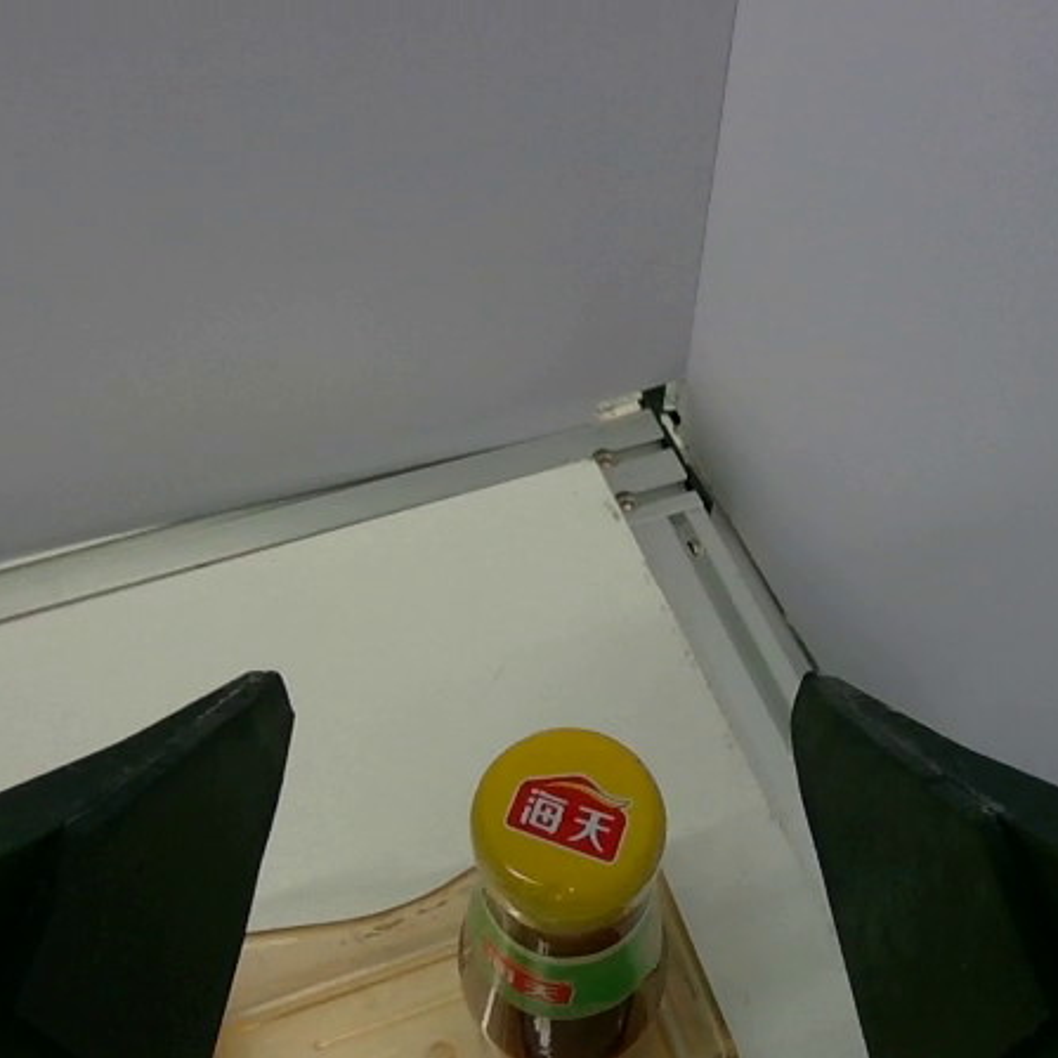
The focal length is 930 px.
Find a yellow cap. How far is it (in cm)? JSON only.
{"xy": [567, 813], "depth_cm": 15.3}
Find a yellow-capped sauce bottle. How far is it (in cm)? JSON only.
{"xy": [560, 943], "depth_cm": 16.4}
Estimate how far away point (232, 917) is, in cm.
12.5
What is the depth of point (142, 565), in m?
0.432
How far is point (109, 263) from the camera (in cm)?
33.8
